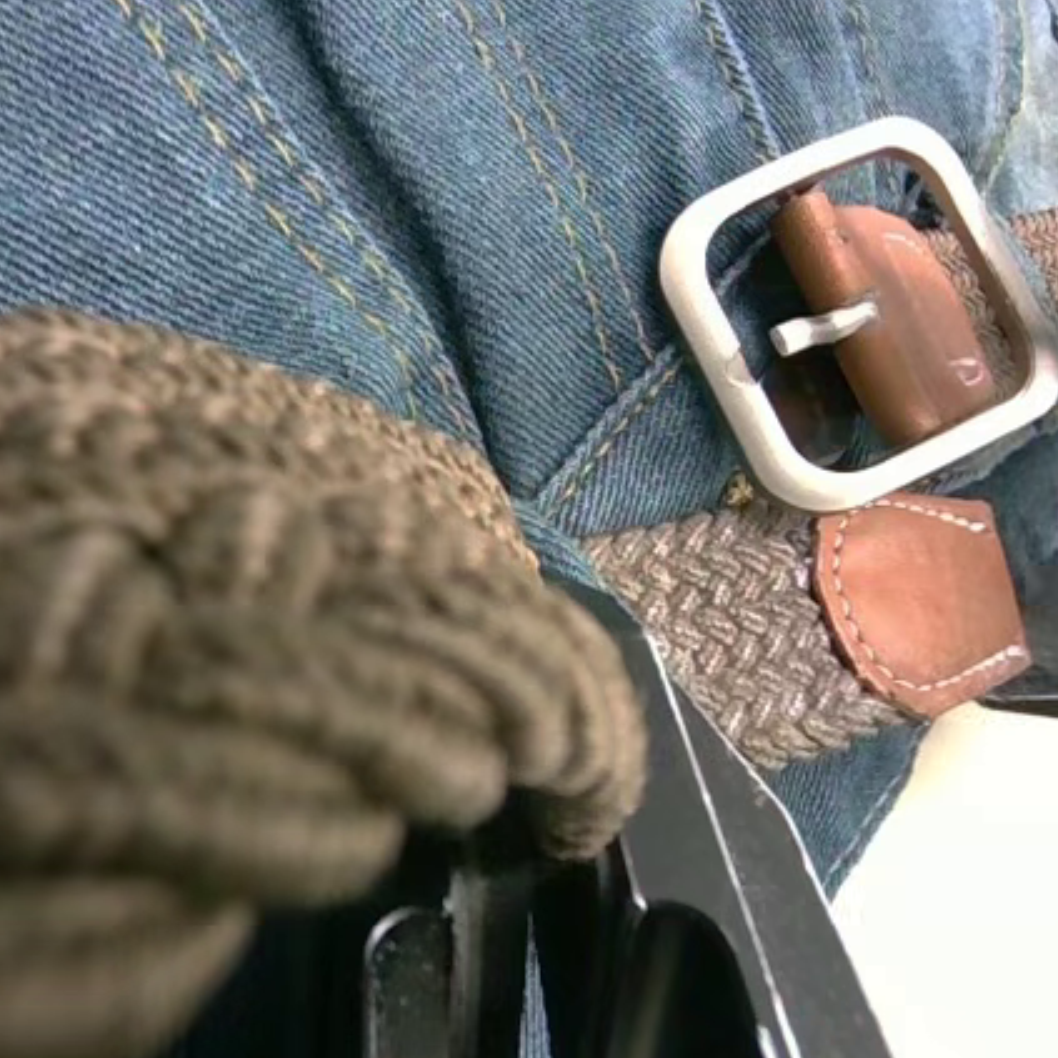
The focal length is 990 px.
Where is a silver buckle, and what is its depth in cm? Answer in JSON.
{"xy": [811, 488], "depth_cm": 11.5}
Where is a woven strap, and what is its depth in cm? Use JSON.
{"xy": [716, 579], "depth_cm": 11.1}
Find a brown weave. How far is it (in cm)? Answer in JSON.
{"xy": [61, 646], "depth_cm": 5.4}
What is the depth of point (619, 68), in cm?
11.1
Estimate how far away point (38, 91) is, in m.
0.076
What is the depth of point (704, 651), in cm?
10.9
